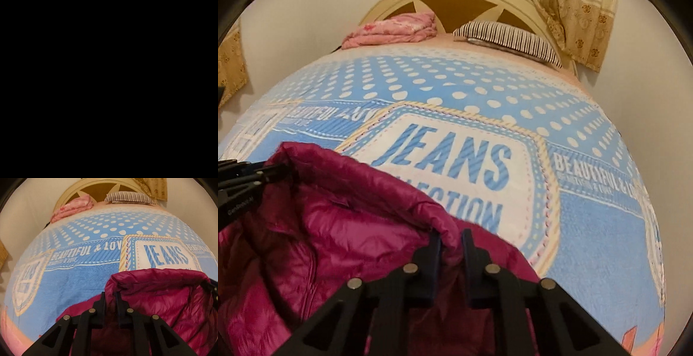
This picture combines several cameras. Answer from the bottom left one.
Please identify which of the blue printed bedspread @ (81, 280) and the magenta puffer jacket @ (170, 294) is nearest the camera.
magenta puffer jacket
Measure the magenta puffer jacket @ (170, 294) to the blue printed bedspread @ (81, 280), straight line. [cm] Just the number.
19.8
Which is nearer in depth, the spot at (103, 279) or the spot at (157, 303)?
spot at (157, 303)
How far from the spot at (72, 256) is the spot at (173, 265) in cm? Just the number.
31.2
